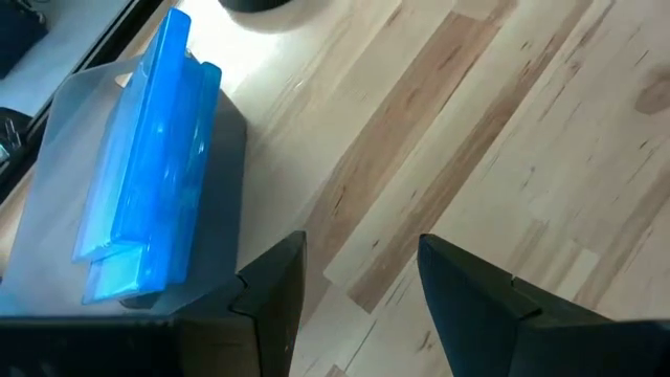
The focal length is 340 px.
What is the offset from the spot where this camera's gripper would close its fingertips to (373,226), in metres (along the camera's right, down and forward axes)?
(0.016, 0.006, 0.140)

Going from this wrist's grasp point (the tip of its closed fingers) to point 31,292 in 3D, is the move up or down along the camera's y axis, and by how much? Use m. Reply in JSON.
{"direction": "down", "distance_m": 0.053}

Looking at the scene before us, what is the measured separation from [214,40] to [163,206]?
24.2 cm

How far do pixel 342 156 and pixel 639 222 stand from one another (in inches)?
7.69

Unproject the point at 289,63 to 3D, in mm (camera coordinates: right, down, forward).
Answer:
(-45, -119, 314)

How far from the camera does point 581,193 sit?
214 millimetres

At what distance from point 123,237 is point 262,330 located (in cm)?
13.7

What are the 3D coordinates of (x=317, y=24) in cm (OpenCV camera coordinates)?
(-1.9, -15.7, 31.6)

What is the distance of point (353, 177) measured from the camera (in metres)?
0.264

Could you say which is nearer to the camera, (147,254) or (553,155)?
(147,254)

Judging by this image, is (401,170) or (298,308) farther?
(401,170)

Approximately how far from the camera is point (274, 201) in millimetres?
280

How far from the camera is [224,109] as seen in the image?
0.279 metres

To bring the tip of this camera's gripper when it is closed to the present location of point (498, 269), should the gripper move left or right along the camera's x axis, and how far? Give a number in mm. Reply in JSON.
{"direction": "right", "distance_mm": 27}

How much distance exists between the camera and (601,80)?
228 mm

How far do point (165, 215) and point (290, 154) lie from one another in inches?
4.93

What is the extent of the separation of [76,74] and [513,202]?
13.83 inches

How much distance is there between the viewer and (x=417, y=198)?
245 millimetres

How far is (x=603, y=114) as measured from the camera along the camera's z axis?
0.222 meters

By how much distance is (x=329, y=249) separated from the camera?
0.255m

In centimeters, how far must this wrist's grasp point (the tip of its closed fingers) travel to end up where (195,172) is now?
13.3

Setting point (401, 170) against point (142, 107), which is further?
point (401, 170)

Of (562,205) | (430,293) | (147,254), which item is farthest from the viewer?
(562,205)

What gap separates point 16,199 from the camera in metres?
0.384

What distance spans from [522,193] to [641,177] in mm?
67

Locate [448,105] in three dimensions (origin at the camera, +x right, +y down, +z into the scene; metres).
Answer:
(0.084, -0.066, 0.256)

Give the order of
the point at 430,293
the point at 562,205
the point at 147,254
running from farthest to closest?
1. the point at 562,205
2. the point at 147,254
3. the point at 430,293
